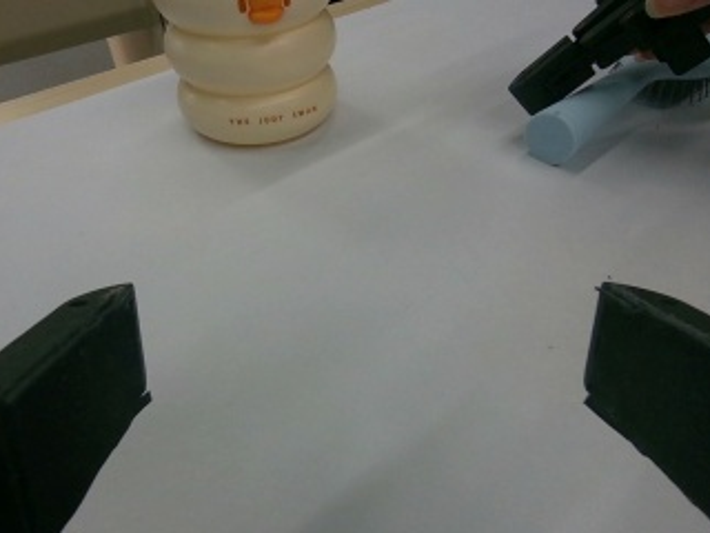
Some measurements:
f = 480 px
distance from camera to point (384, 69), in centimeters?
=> 38.7 centimeters
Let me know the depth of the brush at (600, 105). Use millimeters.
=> 278 millimeters
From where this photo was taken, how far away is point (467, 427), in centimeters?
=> 16.6 centimeters
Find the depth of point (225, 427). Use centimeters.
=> 16.3 centimeters
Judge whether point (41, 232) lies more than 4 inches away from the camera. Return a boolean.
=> true
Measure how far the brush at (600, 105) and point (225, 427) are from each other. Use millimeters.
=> 260 millimeters
